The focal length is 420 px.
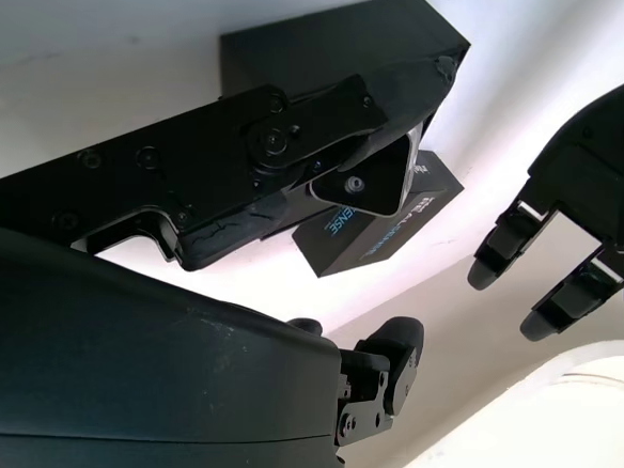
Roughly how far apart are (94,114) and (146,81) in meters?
0.020

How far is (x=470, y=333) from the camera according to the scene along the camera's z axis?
97.0cm

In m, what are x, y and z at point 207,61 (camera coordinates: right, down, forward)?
(-0.035, -0.058, 0.141)

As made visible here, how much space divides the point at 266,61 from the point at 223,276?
19.0 cm

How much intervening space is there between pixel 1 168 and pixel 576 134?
0.779 ft

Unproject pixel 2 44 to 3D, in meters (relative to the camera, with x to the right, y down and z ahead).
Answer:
(-0.078, -0.048, 0.105)

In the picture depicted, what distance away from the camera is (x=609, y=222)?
0.650 ft

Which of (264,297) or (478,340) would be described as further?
(478,340)

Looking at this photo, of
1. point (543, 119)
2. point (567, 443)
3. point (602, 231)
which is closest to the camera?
point (602, 231)

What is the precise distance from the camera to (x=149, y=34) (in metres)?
0.123

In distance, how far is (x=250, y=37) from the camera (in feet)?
0.449

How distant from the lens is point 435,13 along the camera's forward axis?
0.156 metres

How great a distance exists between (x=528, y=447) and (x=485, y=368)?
17.0 centimetres

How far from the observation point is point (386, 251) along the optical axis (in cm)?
31.6

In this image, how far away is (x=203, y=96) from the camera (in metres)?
0.152

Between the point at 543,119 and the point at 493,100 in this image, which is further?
the point at 543,119

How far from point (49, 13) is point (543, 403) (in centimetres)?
104.8

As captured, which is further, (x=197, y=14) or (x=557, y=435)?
(x=557, y=435)

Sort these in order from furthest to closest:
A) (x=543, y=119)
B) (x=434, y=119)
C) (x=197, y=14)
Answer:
(x=543, y=119), (x=434, y=119), (x=197, y=14)

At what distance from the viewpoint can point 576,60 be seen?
302 millimetres

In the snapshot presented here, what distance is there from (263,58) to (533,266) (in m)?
1.017

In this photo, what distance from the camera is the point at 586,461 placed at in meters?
0.862

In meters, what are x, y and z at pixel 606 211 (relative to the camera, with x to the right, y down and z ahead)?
(0.140, -0.011, 0.198)
